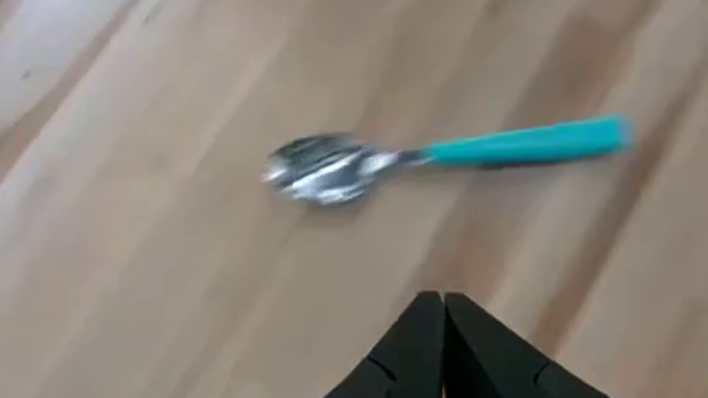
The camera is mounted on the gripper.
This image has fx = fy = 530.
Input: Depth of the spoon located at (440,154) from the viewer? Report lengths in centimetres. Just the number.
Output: 29.1
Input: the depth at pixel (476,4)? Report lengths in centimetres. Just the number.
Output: 31.8
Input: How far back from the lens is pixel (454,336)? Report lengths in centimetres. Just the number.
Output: 8.5
